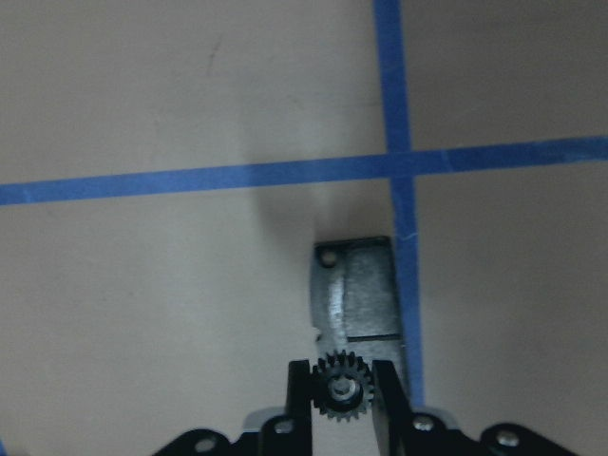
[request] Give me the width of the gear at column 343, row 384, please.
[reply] Maybe 19 mm.
